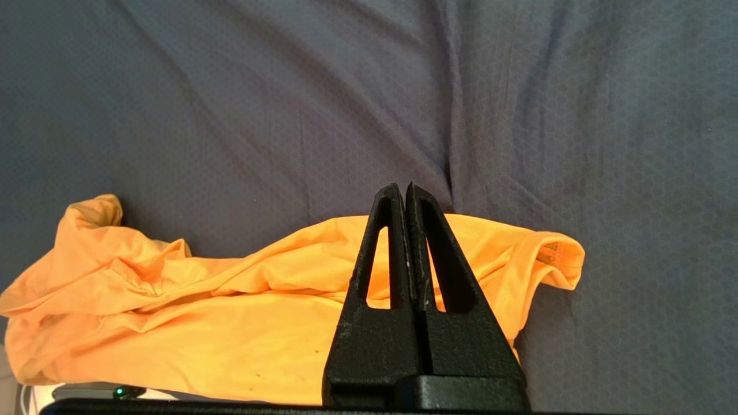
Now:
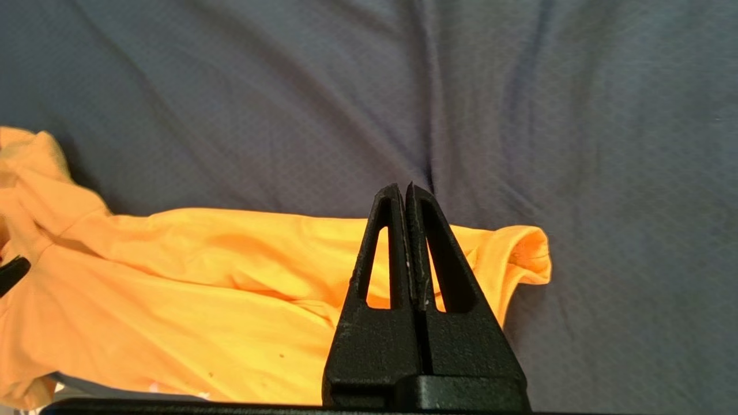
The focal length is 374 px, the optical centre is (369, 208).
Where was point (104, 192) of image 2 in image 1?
[140, 183]
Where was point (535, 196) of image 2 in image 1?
[544, 194]
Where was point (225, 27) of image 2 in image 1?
[263, 34]
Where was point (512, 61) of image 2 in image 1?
[525, 73]
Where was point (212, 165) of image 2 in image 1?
[245, 159]
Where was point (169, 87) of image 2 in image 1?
[208, 87]
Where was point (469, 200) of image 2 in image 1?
[484, 196]
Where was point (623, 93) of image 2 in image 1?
[625, 104]
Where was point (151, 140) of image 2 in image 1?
[188, 134]
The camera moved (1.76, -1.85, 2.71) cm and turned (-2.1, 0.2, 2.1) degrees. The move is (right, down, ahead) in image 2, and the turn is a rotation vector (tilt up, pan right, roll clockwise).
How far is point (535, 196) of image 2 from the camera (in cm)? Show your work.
In image 1: (544, 194)
Lens distortion: small
With the camera's turn undone = (544, 194) rotated by (2.1, -0.2, -2.1) degrees = (542, 174)
Disparity in y = 174 − 196 = -22 px
Pixels from centre = 174 − 208 = -34 px
Depth = (focal length × move down − pixels from centre × move ahead) / disparity = (374 × (-1.85) − (-34) × 2.71) / (-22) = (-691.9 − (-92.14)) / (-22) = -599.76 / (-22) = 27.3 cm
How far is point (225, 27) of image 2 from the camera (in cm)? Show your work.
In image 1: (263, 34)
Lens distortion: small
With the camera's turn undone = (263, 34) rotated by (2.1, -0.2, -2.1) degrees = (253, 21)
Disparity in x = 253 − 225 = 28 px
Pixels from centre = 253 − 369 = -116 px
Depth = (focal length × move right − pixels from centre × move ahead) / disparity = (374 × 1.76 − (-116) × 2.71) / 28 = (658.24 − (-314.36)) / 28 = 972.6 / 28 = 34.7 cm
